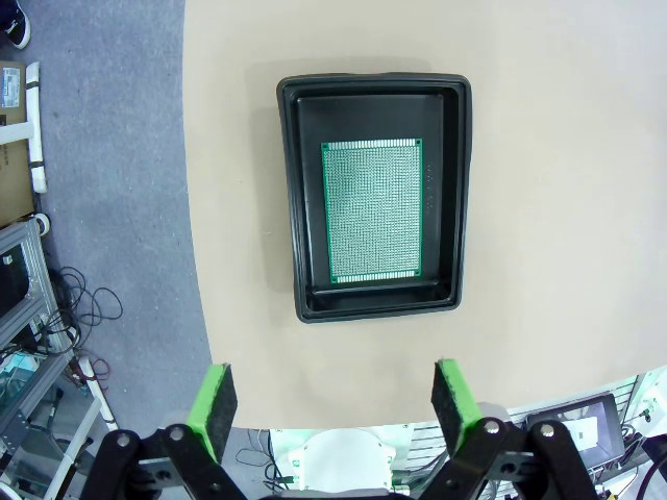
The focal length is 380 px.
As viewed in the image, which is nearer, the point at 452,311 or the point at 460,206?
the point at 460,206

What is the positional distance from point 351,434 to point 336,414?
212mm

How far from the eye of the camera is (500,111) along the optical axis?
0.906 ft

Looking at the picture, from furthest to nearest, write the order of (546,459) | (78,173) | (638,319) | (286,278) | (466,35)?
(78,173), (638,319), (286,278), (466,35), (546,459)

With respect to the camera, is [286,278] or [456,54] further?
[286,278]

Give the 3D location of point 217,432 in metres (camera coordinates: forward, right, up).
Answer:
(0.118, -0.041, -0.063)

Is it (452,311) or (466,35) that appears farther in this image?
(452,311)

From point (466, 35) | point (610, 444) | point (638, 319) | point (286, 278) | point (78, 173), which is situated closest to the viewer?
point (466, 35)

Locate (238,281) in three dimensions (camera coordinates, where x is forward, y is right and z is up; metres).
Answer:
(0.320, -0.084, -0.024)

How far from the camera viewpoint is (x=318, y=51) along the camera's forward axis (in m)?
0.25

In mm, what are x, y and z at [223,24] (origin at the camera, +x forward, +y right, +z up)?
(239, -84, 175)

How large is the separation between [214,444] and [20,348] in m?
1.61

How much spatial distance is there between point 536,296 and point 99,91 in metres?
1.31

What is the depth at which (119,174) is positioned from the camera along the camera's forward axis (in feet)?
3.61

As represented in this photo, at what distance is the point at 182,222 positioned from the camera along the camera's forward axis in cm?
117.7

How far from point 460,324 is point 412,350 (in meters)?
0.05

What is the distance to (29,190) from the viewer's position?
1.04 metres

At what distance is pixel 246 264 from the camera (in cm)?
31.5

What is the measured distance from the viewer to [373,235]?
1.013 feet

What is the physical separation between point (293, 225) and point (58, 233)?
1354mm

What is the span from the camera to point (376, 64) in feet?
0.85

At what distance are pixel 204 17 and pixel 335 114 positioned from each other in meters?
0.13

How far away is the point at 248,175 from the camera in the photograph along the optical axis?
0.29 meters
